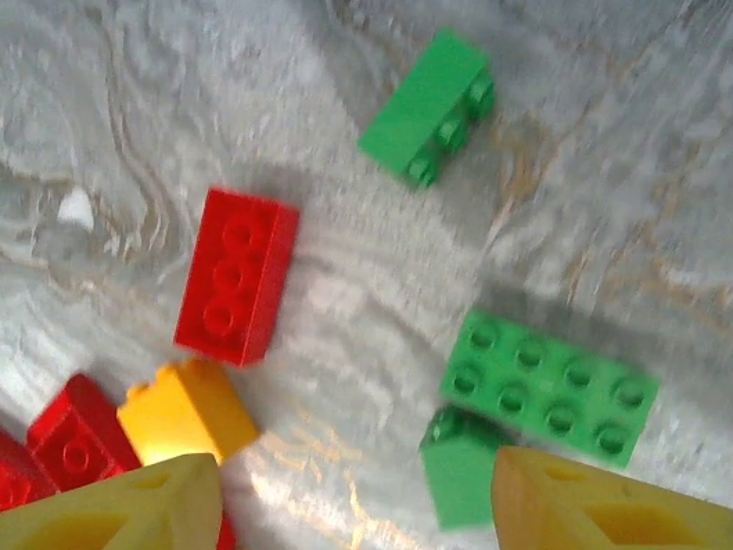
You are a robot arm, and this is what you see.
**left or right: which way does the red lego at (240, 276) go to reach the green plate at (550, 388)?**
right

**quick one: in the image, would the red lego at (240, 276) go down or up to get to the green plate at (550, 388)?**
down

